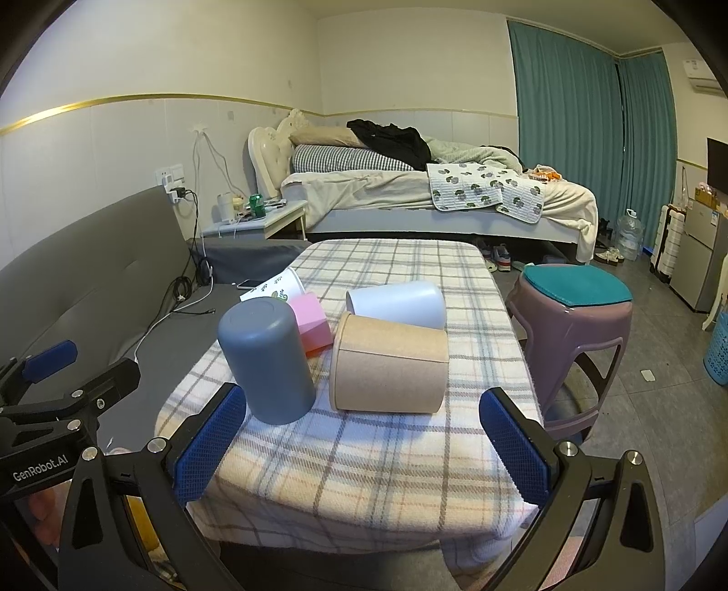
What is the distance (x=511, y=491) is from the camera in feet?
0.51

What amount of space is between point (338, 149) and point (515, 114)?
6.903ft

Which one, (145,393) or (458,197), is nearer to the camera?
(145,393)

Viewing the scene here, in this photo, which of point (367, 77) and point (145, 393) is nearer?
point (145, 393)

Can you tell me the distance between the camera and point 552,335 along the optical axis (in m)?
0.47

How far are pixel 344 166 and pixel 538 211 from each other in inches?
46.69

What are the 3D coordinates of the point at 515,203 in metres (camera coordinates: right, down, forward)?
(0.832, -0.561, 1.305)

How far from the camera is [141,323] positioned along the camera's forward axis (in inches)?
27.90

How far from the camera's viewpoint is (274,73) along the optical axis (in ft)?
4.97

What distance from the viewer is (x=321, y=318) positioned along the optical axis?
11.49 inches

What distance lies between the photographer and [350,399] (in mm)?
210

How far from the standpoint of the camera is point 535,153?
90.91 inches

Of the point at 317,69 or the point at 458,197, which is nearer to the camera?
the point at 458,197

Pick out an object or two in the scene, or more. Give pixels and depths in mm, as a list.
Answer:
- blue-grey cup [266, 362]: 201 mm
- purple stool [573, 318]: 433 mm
- plaid-covered table [364, 464]: 198 mm

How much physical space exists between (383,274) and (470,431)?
1.084ft

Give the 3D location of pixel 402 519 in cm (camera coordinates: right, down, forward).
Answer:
(2.8, 15.1, 15.5)

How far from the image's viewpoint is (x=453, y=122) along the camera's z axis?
2.35m

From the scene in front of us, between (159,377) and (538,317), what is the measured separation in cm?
89.4
